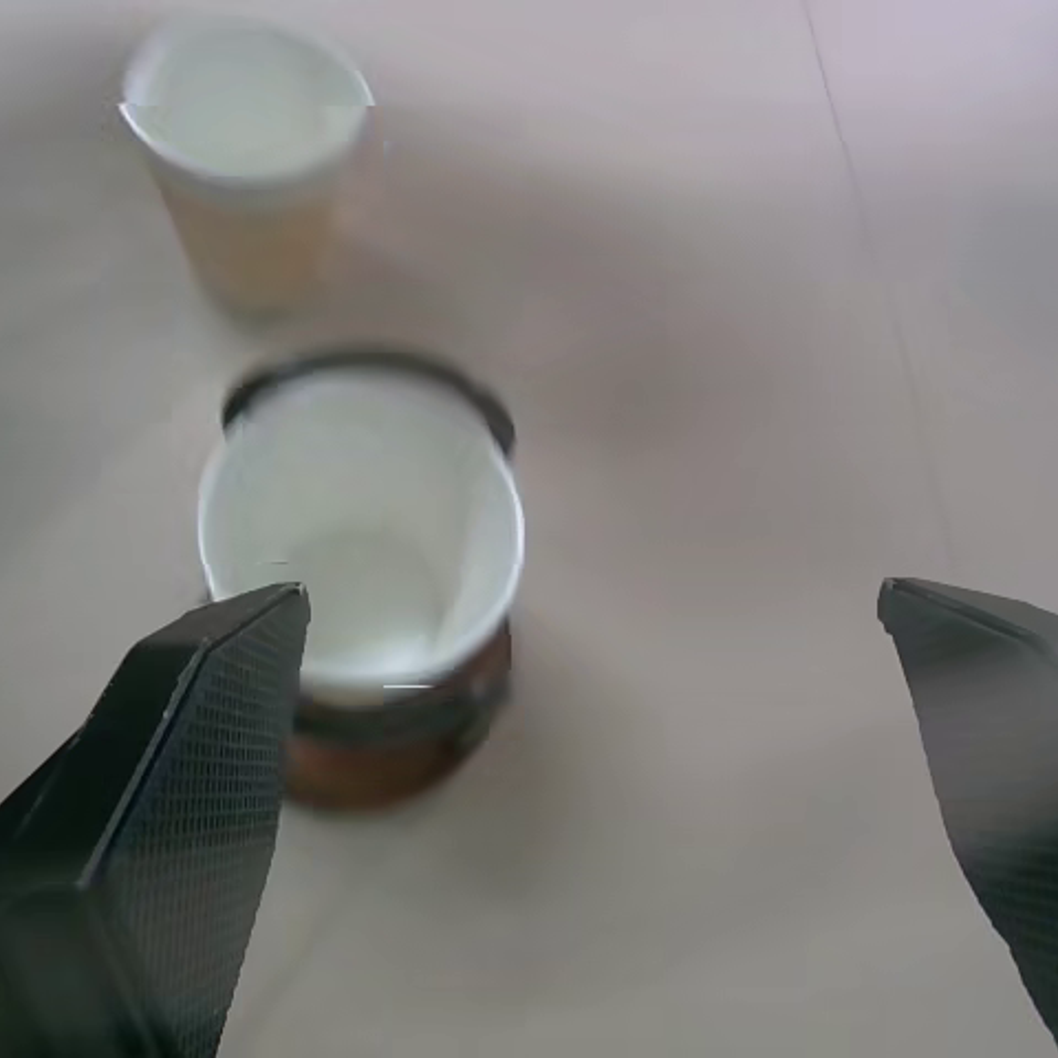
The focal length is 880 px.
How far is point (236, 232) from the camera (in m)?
0.281
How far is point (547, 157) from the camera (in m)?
0.391
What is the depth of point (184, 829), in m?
0.067
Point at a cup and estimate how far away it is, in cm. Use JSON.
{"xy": [247, 111], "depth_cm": 29.1}
